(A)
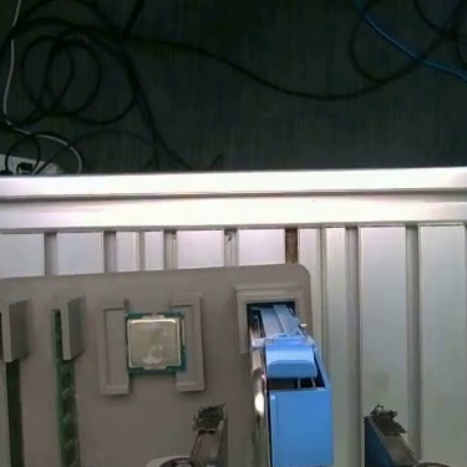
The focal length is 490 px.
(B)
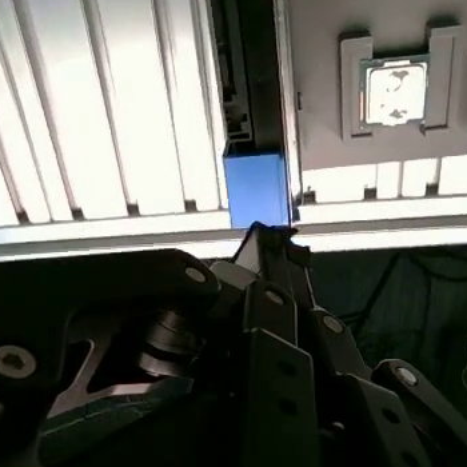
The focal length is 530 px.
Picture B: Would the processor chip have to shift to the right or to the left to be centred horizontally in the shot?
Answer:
left
